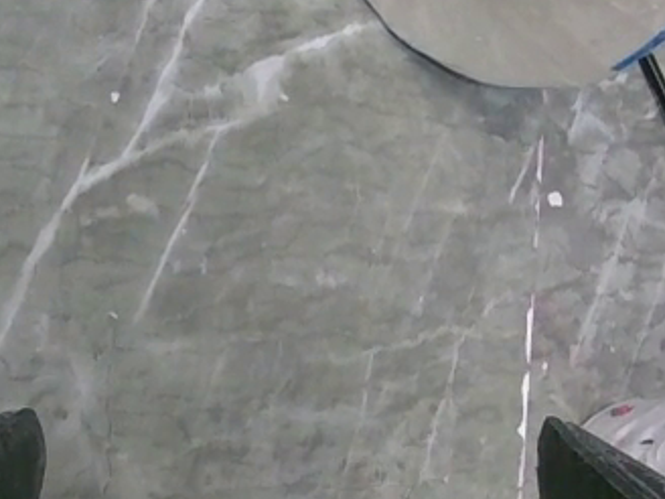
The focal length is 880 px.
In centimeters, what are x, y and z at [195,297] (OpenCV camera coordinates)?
(-3.8, 1.3, 24.0)

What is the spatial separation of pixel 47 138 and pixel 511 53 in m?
0.137

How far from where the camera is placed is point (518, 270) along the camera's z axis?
12.09 inches

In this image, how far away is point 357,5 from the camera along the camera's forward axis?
285 millimetres

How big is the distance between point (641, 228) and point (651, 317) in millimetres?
35

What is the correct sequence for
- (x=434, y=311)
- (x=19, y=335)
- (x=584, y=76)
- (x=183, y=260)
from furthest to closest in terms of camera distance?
(x=434, y=311), (x=584, y=76), (x=183, y=260), (x=19, y=335)

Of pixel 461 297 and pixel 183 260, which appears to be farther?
pixel 461 297

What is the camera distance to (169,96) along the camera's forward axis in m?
0.245

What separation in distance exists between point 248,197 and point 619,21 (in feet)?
0.364

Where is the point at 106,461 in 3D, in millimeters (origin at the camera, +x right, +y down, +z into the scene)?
(-58, 54, 219)

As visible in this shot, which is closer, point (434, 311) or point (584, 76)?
point (584, 76)

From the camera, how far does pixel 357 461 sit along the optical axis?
10.25 inches

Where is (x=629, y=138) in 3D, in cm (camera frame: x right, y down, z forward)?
(11.7, -4.3, 35.1)

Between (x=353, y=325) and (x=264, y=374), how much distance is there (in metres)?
0.034

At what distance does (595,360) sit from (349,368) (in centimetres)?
10.9

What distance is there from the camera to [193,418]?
23.4 cm

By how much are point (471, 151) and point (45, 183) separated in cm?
14.6

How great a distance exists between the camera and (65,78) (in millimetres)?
230

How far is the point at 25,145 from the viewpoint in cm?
22.1

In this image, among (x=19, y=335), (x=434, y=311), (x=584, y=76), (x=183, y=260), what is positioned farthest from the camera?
(x=434, y=311)

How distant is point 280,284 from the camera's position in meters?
0.255

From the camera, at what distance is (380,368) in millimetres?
270
